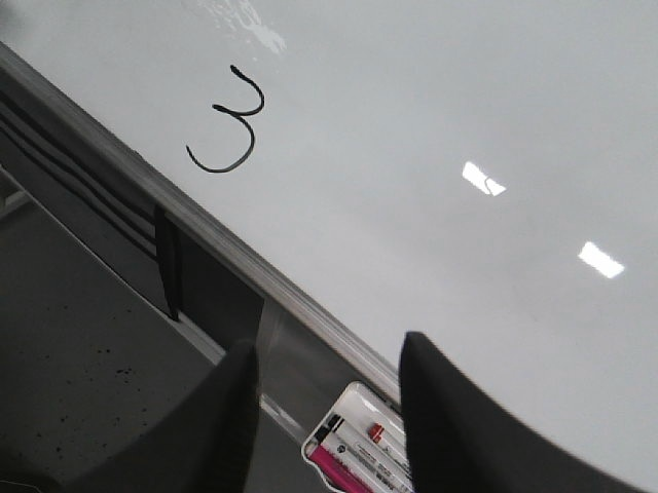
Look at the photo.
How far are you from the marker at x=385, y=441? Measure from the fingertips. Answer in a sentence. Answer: The marker at x=385, y=441 lies roughly 378 mm from the fingertips.
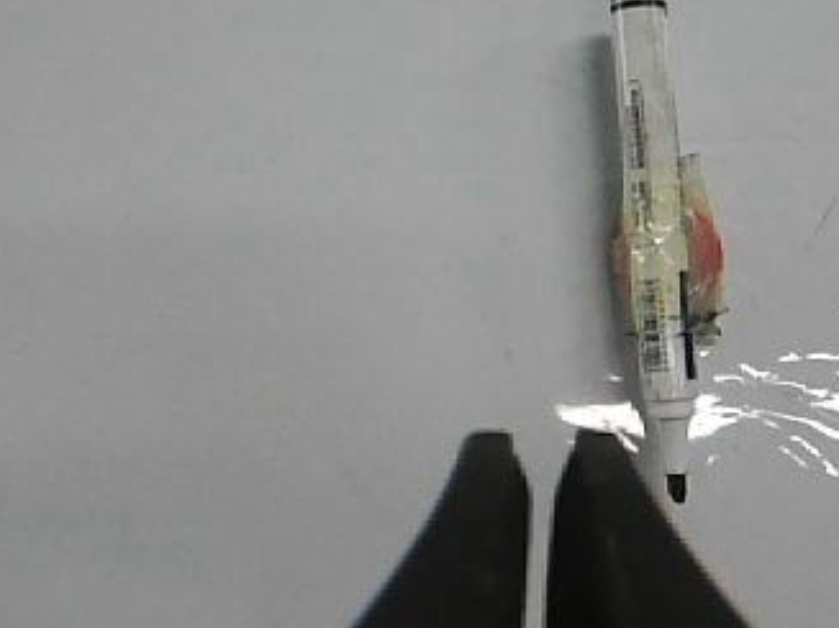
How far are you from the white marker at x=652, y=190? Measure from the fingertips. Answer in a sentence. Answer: The white marker at x=652, y=190 lies roughly 215 mm from the fingertips.
